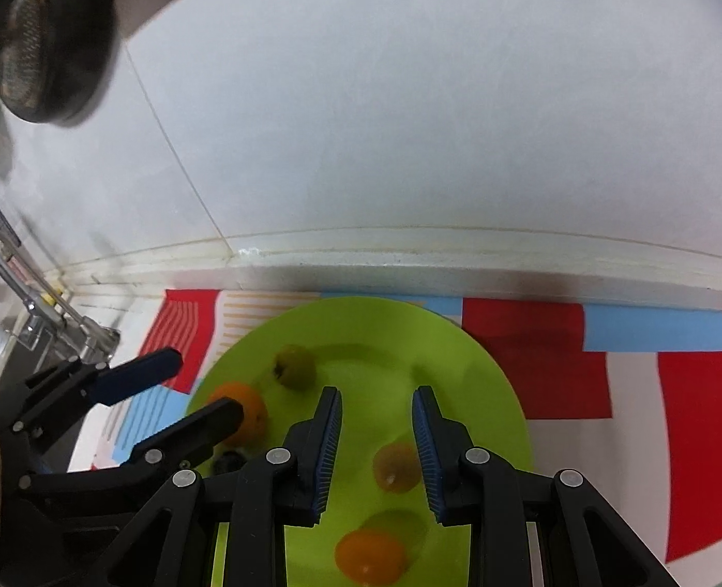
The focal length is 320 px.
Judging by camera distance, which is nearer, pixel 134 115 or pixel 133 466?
pixel 133 466

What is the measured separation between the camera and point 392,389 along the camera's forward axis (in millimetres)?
184

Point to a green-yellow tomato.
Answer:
(297, 366)

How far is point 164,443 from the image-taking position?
0.289 ft

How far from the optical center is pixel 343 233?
21.2 cm

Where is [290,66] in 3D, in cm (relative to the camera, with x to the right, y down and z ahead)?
(-3.7, -11.4, 12.8)

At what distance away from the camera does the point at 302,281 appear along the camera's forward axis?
0.238m

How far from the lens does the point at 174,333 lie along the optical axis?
0.858 feet

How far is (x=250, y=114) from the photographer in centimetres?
15.3

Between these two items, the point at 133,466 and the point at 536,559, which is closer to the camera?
the point at 133,466

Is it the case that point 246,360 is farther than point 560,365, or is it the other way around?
point 246,360

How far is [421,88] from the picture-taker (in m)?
0.125

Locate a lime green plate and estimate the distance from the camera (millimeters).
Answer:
(372,316), 208 millimeters

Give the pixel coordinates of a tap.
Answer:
[35, 316]

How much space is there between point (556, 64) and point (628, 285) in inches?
5.69

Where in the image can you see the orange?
(248, 410)

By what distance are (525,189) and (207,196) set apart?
213 mm

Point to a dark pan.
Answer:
(45, 47)

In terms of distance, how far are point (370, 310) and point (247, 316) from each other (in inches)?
4.18

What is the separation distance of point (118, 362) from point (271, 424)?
0.758ft

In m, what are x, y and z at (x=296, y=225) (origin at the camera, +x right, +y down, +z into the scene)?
(-0.045, -0.048, 0.216)

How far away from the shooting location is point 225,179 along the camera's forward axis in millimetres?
195
